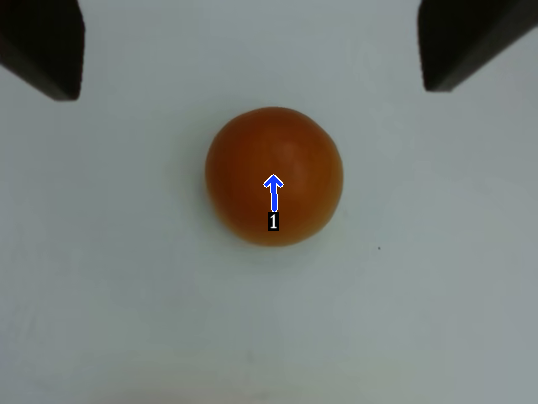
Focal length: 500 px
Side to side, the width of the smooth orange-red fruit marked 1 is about 0.066 m.
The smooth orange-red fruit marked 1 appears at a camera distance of 0.224 m.
